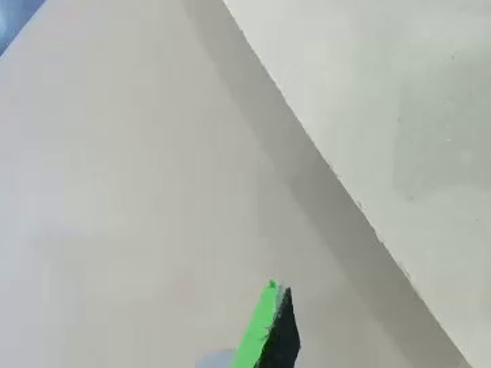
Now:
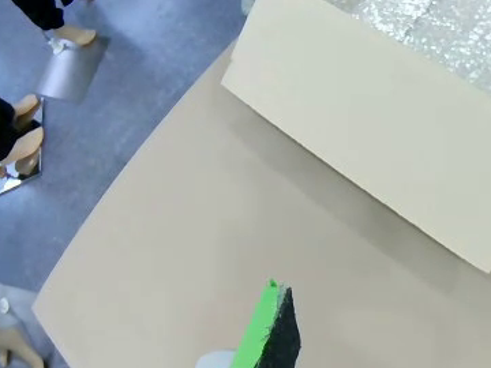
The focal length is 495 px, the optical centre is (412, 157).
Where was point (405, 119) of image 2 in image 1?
[444, 46]
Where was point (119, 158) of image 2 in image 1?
out of view
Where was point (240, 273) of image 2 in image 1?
[124, 219]
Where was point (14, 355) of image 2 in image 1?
hidden
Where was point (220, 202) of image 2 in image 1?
[123, 93]
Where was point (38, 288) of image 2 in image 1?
hidden
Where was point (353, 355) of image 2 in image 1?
out of view
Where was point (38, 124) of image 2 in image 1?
out of view
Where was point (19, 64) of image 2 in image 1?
out of view
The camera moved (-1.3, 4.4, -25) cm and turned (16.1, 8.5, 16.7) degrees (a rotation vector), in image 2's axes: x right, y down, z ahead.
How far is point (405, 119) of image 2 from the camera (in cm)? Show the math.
In image 1: (444, 46)
Lens distortion: small
With the camera's turn undone = (444, 46) rotated by (-16.1, -8.5, -16.7) degrees = (358, 191)
Disparity in y = 191 − 119 = 72 px
Pixels from centre = 191 − 157 = 34 px
Depth = (focal length × move down − pixels from centre × move ahead) ÷ disparity = (495 × 4.4 − 34 × (-25)) ÷ 72 = (2178 − (-850)) ÷ 72 = 3028 ÷ 72 = 42.1 cm
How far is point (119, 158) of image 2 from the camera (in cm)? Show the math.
In image 1: out of view, so can't triangulate
Depth by eye ≈ 148.7 cm
